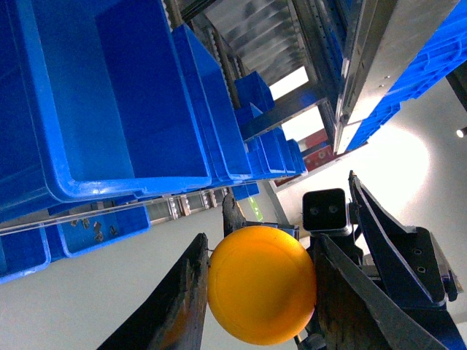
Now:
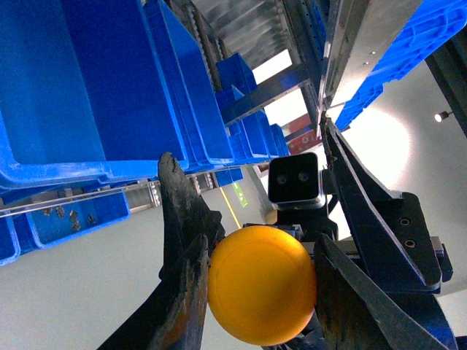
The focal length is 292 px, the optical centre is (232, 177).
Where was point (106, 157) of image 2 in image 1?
[134, 173]
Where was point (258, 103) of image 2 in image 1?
[276, 120]
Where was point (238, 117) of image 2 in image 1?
[257, 134]
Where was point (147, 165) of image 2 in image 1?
[175, 182]
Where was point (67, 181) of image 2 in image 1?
[107, 196]
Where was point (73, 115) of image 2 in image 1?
[106, 134]
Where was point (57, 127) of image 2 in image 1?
[93, 145]
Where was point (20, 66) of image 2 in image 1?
[64, 91]
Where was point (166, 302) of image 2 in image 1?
on the gripper
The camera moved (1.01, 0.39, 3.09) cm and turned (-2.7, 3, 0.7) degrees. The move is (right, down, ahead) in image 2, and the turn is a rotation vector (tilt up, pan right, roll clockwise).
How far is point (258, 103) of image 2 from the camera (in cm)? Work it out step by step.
Same point in image 1: (276, 120)
Lens distortion: small
With the camera's turn undone = (276, 120) rotated by (2.7, -3, -0.7) degrees = (260, 106)
Disparity in y = 106 - 103 = 3 px, too small to triangulate
Depth by eye: about 94.4 cm
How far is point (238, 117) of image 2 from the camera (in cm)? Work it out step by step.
Same point in image 1: (257, 134)
Lens distortion: small
With the camera's turn undone = (257, 134) rotated by (2.7, -3, -0.7) degrees = (241, 120)
Disparity in x = 241 - 238 = 3 px, too small to triangulate
Depth by eye: about 97.4 cm
